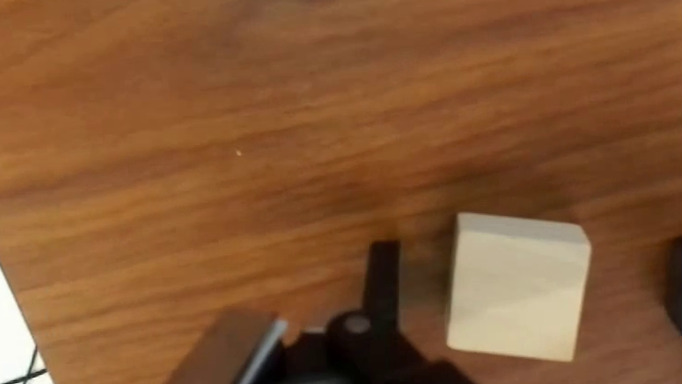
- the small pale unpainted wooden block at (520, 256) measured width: 3 cm
